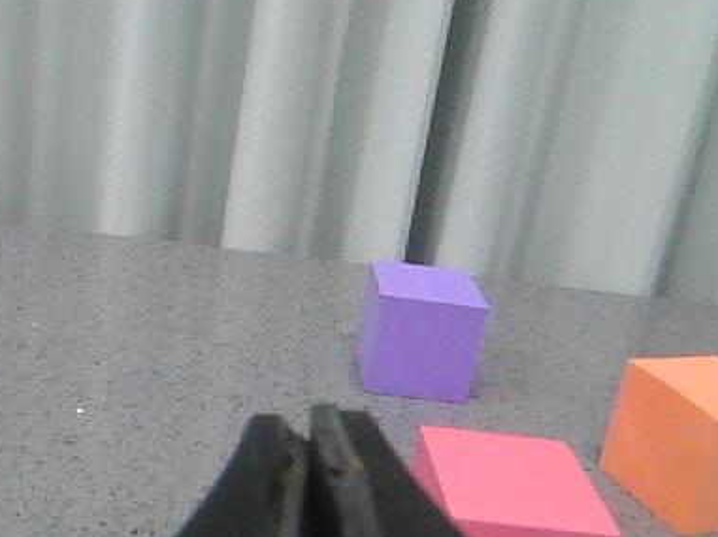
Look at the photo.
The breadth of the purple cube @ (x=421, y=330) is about 3 inches.
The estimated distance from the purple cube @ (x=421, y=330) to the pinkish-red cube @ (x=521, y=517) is 8 inches.
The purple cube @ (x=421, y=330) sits 20 inches from the camera.
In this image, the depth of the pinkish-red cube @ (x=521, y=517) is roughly 12 inches.
